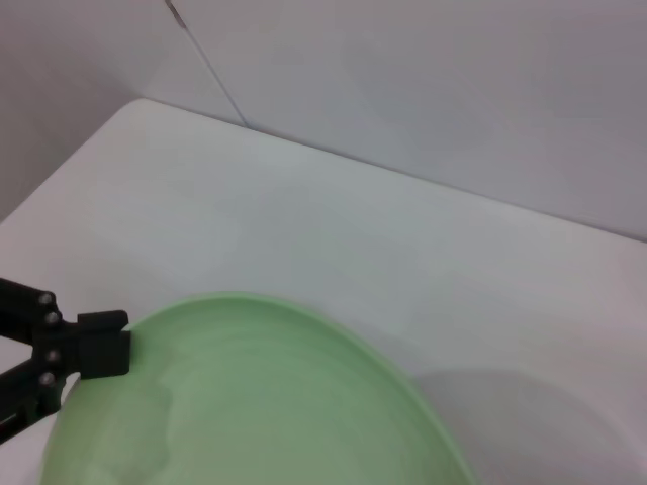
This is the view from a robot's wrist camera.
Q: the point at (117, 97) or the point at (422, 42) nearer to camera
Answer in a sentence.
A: The point at (422, 42) is closest.
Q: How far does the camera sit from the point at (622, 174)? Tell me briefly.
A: Estimated at 360 millimeters.
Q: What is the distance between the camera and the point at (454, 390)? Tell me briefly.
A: Somewhere near 377 millimeters.
